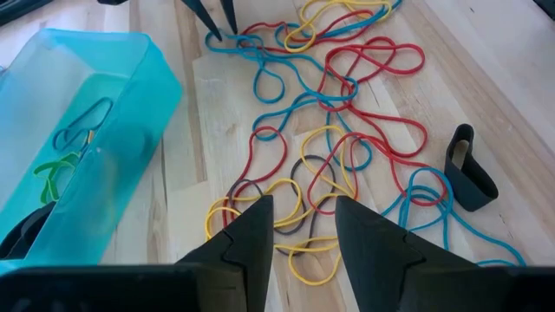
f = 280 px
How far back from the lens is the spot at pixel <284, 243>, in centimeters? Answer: 21.4
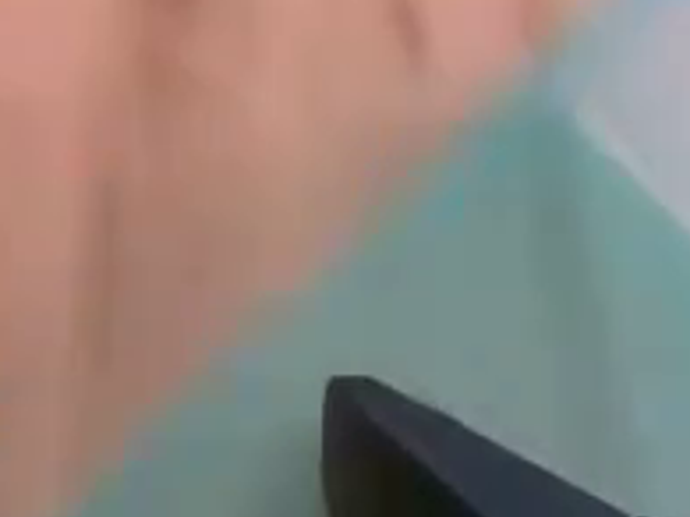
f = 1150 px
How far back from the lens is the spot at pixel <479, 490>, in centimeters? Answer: 8.7
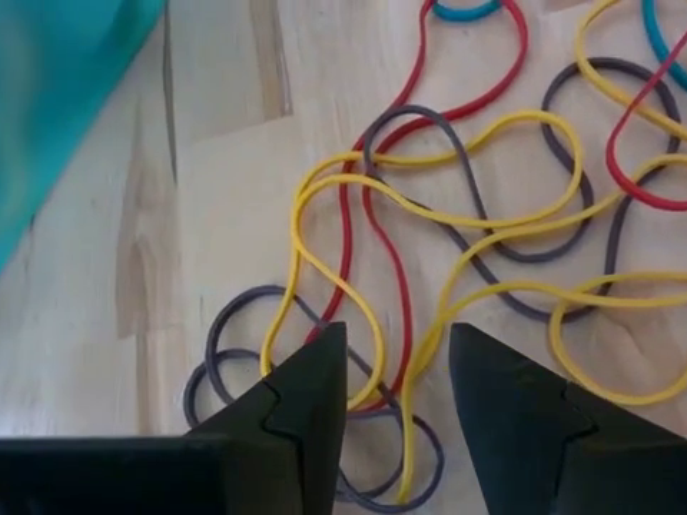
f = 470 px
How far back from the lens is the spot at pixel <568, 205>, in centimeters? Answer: 12.6
